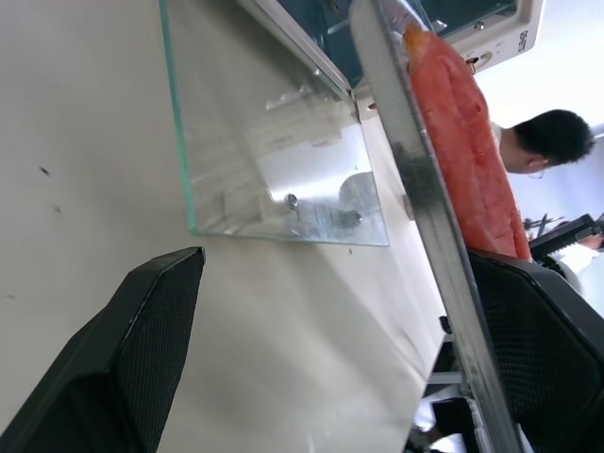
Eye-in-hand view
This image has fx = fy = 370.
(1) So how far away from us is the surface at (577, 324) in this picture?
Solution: 6.1 cm.
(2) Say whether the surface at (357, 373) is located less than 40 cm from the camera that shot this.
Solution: Yep.
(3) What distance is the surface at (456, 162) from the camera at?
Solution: 9.7 cm.
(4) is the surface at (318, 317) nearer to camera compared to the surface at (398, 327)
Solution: Yep.
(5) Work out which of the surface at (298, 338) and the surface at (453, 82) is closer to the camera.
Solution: The surface at (453, 82).
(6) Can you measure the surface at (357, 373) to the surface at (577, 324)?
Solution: 21.4 cm.
